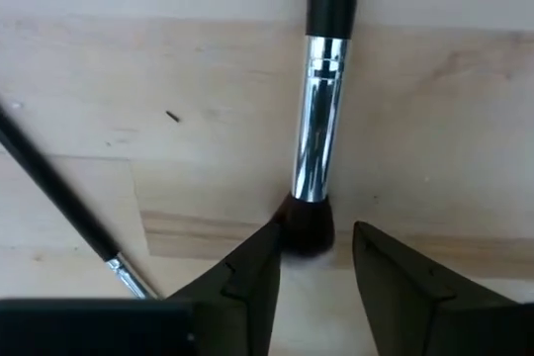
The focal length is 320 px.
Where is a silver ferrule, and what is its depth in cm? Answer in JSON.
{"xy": [325, 48], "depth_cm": 8.3}
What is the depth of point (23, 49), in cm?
9.8
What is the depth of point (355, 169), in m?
0.111
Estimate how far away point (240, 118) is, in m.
0.104
